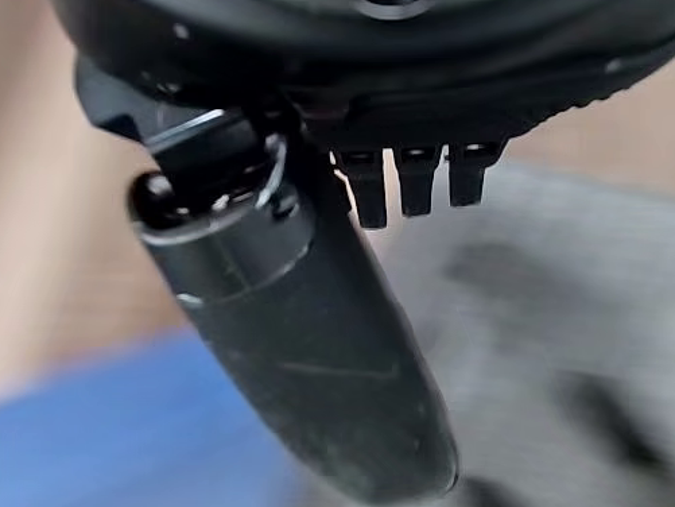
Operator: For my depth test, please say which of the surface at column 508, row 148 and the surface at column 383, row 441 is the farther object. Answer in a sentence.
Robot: The more distant is the surface at column 508, row 148.
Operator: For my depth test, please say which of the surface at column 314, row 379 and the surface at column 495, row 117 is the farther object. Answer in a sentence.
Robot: The more distant is the surface at column 314, row 379.
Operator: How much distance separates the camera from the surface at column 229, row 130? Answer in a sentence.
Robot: It's roughly 6.2 cm from the lens.
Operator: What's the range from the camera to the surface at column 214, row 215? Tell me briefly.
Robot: Maybe 7.0 cm.
